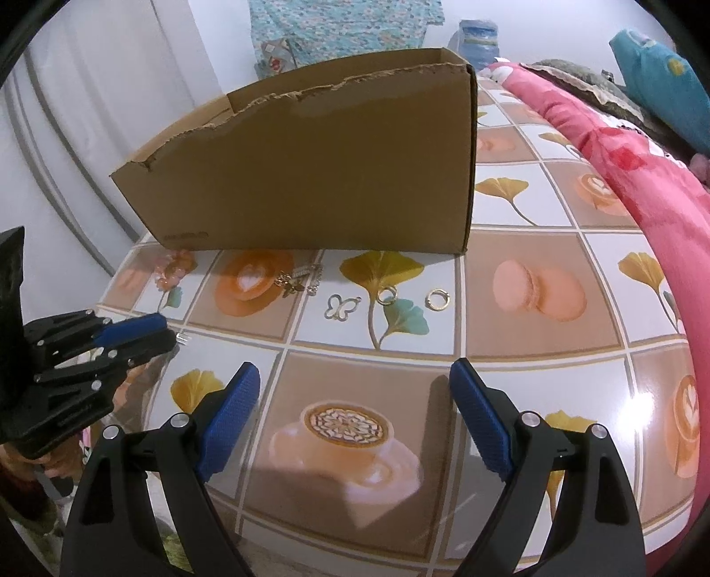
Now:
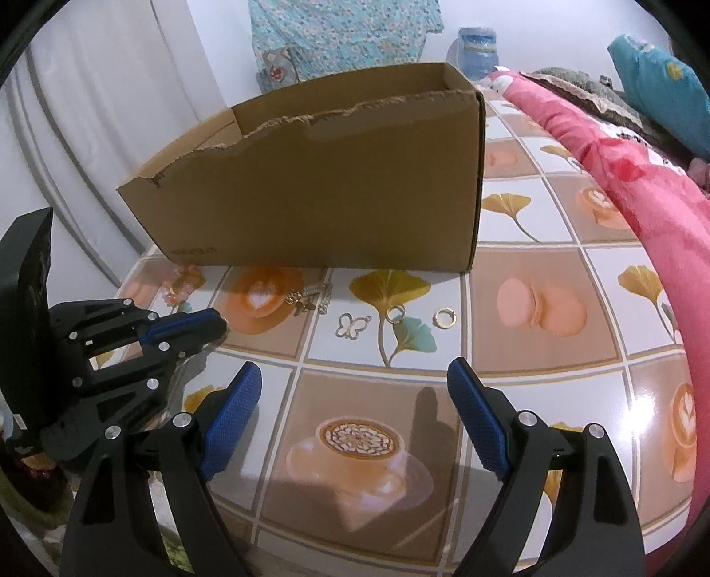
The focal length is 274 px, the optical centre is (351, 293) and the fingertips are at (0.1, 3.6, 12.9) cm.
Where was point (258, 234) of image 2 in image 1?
[248, 215]
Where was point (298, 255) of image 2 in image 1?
[289, 236]
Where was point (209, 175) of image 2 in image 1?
[199, 156]
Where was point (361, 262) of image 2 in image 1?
[352, 243]
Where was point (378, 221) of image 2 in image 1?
[370, 199]
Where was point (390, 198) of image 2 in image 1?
[381, 175]
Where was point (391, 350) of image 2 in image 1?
[381, 332]
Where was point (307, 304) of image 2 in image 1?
[296, 285]
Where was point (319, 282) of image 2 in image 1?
[309, 263]
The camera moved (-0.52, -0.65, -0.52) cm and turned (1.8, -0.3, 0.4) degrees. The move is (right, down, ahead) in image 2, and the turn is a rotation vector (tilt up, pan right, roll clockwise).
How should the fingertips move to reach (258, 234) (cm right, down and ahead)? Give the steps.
Same point in image 1: (248, 215)
Lens distortion: small
Corrected for the turn = (248, 215) rotated by (-1.8, 0.3, -0.4) degrees = (250, 225)
Parallax in y = 225 - 234 = -9 px, too small to triangulate
Estimated depth ~ 18.3 cm
Right of the camera ~ -6.7 cm
Down from the camera ~ -4.2 cm
Offset = (right, down, depth) - fingertips = (-6.7, -4.2, 18.3) - (0.1, 3.6, 12.9) = (-6.8, -7.8, 5.4) cm
Between the fingers? no
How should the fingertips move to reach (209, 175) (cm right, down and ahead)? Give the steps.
Same point in image 1: (199, 156)
Lens distortion: too large to triangulate
Estimated depth ~ 14.3 cm
Right of the camera ~ -8.9 cm
Down from the camera ~ -7.4 cm
Offset = (right, down, depth) - fingertips = (-8.9, -7.4, 14.3) - (0.1, 3.6, 12.9) = (-9.0, -11.0, 1.4) cm
Between the fingers? no
